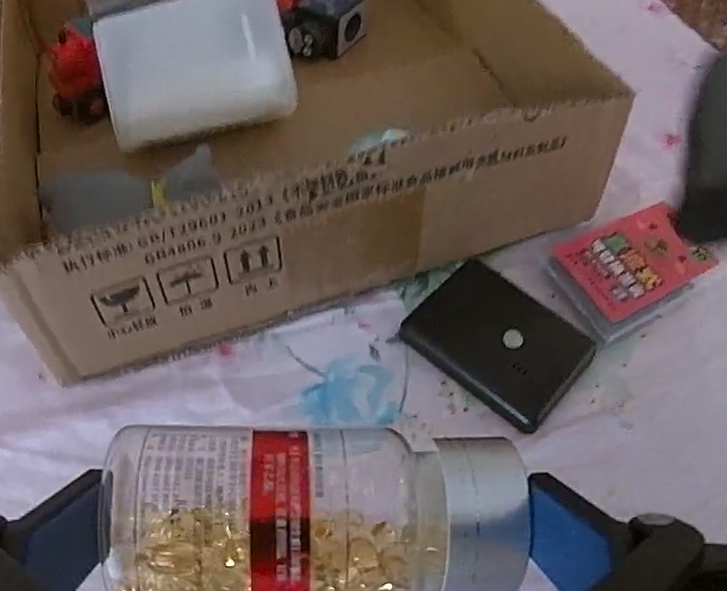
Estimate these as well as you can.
What depth does the camera see point (x=510, y=535) at in mm? Number only.
123
What is the distance between the camera and point (x=580, y=558) in mm? Number only.
110
between point (x=370, y=275) and point (x=86, y=327) which is further from camera
point (x=370, y=275)
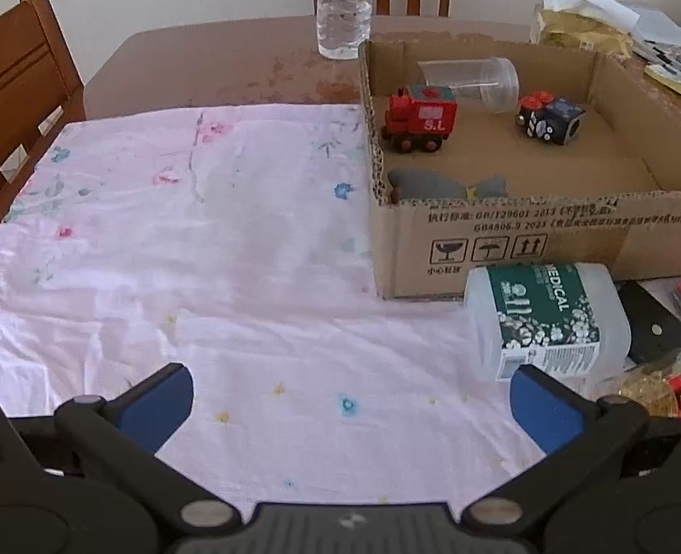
What depth does the camera see point (x=72, y=373) at in mm? Number only.
253
What is the distance between the camera and point (x=56, y=182) in mm? Number only.
378
between point (x=268, y=458) and point (x=648, y=141) which is further from camera
point (x=648, y=141)
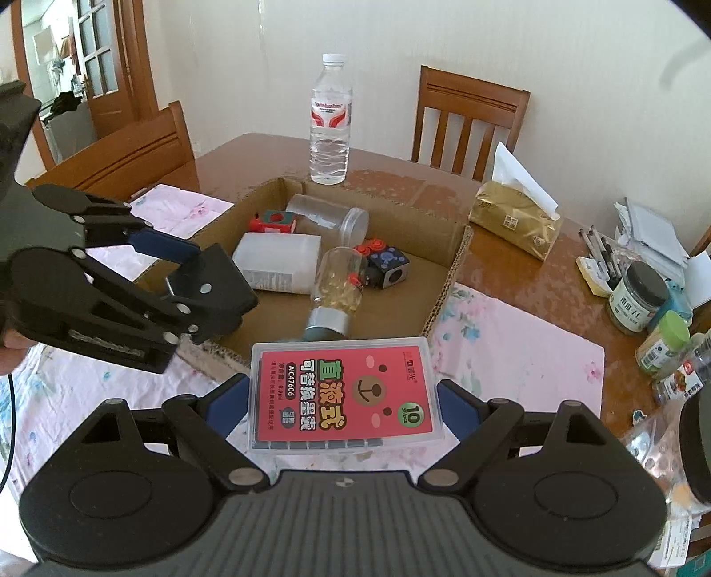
What depth does the camera see point (x=152, y=140) at in mm? Number only.
558
What is the distance between the camera and point (x=329, y=189) in mm? Number only.
381
between point (x=557, y=265) and point (x=544, y=432) which is further from camera
point (x=557, y=265)
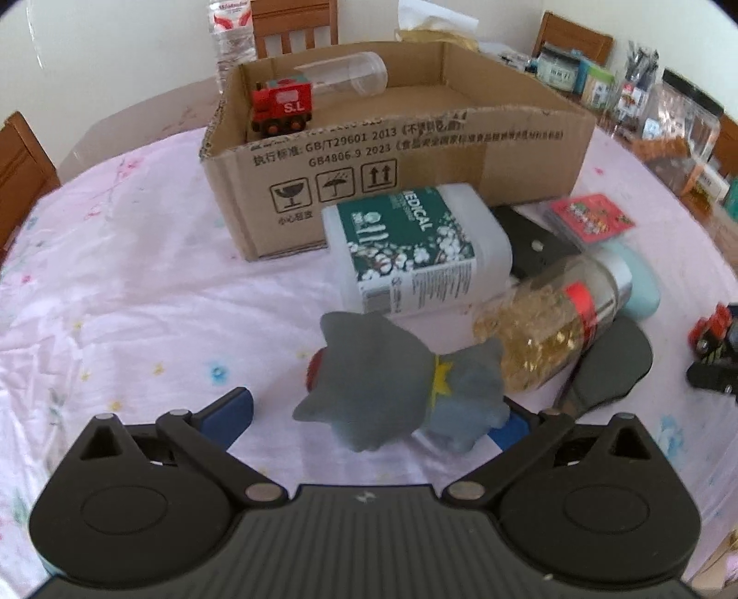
What depth does the camera see point (x=437, y=57) at in mm? Number only.
324
What is the distance between the camera and point (x=349, y=163) in mm? Number only.
162
between point (x=413, y=74) and point (x=424, y=131) which is further from camera
point (x=413, y=74)
